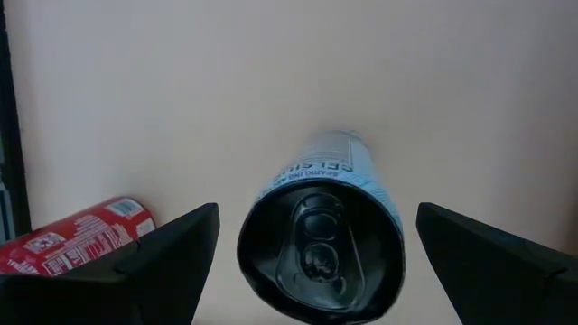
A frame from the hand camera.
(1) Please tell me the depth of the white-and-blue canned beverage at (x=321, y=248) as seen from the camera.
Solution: 9.2 cm
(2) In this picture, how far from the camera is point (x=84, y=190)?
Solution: 29.6 cm
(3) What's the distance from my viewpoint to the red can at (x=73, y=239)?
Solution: 21.0 cm
